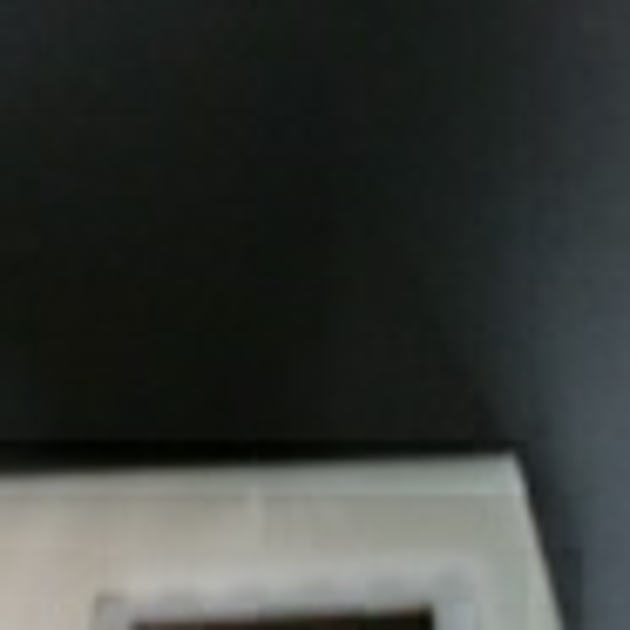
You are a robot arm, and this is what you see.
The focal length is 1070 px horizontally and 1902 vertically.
The surface at column 389, row 91 appears at a camera distance of nine centimetres.
The surface at column 511, row 77 appears at a camera distance of eight centimetres.
The distance between the camera and the surface at column 436, row 199 comes out to nine centimetres.
The camera sees the surface at column 152, row 206 at a depth of nine centimetres.
The surface at column 274, row 179 lies at roughly nine centimetres from the camera.
The camera sees the surface at column 504, row 57 at a depth of eight centimetres.
Along the camera's viewing axis, the surface at column 491, row 193 is nine centimetres out.
